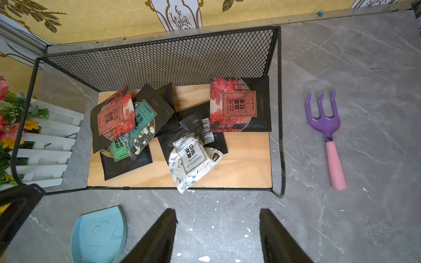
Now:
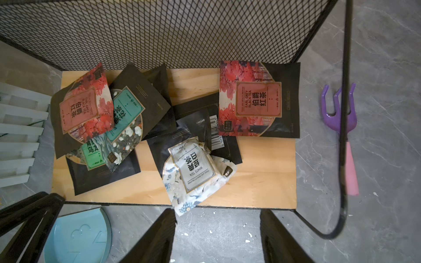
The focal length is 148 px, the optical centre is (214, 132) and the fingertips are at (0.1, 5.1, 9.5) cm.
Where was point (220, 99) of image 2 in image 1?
[210, 106]
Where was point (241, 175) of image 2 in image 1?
[228, 162]
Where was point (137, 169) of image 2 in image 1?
[150, 160]
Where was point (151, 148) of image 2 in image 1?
[160, 143]
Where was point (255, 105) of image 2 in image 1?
[236, 108]
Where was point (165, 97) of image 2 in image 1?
[171, 105]
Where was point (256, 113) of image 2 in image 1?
[237, 114]
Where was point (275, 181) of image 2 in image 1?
[254, 166]
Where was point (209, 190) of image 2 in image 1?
[202, 171]
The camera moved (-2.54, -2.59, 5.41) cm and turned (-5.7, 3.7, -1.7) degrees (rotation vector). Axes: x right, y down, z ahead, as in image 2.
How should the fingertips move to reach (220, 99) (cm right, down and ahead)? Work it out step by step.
In image 1: (210, 106)
Lens distortion: small
With the camera's turn undone = (210, 106) rotated by (5.7, -3.7, 1.7) degrees = (201, 90)
Shift in x = 201 − 220 = -19 px
Pixels from centre = 201 − 214 = -13 px
Depth = (focal length × move right − pixels from centre × move ahead) ÷ shift = (148 × (-2.54) − (-13) × 5.41) ÷ (-19) = (-375.92 − (-70.33)) ÷ (-19) = -305.59 ÷ (-19) = 16.1 cm
Right of the camera ≈ 0.6 cm
Down from the camera ≈ -3.3 cm
Offset = (right, down, depth) − fingertips = (0.6, -3.3, 16.1) − (0.1, 5.1, 9.5) = (0.5, -8.4, 6.6) cm
Between the fingers? no
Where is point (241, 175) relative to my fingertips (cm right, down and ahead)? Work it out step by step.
In image 1: (228, 162)
Lens distortion: small
With the camera's turn undone = (228, 162) rotated by (5.7, -3.7, 1.7) degrees = (218, 147)
Shift in y = 147 − 175 = -28 px
Pixels from centre = 147 − 132 = 15 px
Depth = (focal length × move down − pixels from centre × move ahead) ÷ shift = (148 × (-2.59) − 15 × 5.41) ÷ (-28) = (-383.32 − 81.15) ÷ (-28) = -464.47 ÷ (-28) = 16.6 cm
Right of the camera ≈ 3.1 cm
Down from the camera ≈ 4.5 cm
Offset = (right, down, depth) − fingertips = (3.1, 4.5, 16.6) − (0.1, 5.1, 9.5) = (3.0, -0.6, 7.1) cm
Between the fingers? no
